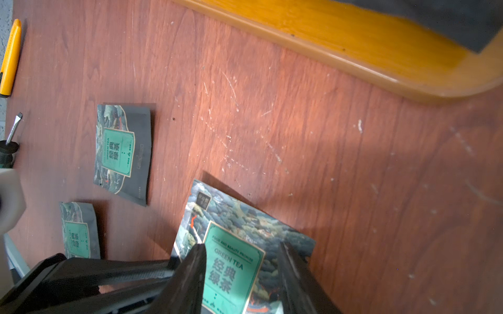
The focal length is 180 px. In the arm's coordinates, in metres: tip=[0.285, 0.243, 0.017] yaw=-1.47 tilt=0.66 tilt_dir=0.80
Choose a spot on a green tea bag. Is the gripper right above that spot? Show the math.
Green tea bag: pixel (123, 123)
Spot straight below the gripper: (251, 246)
Error right in the image: about -0.128 m
Error up in the image: about 0.077 m
Image right, in the arm's axes = (cos(yaw), sin(yaw)) = (cos(-1.47), sin(-1.47)) = (0.101, -0.995)
Image up, in the arm's axes = (-sin(yaw), cos(yaw)) = (0.995, 0.101)
Move = error right * image right + error up * image up = -0.128 * (0.101, -0.995) + 0.077 * (0.995, 0.101) = (0.064, 0.135) m
Target = tip + move = (0.285, 0.243) + (0.064, 0.135) = (0.349, 0.378) m
Distance to move = sqrt(0.064^2 + 0.135^2) = 0.149 m
Lined up (within 0.02 m)? 0.149 >= 0.02, so no
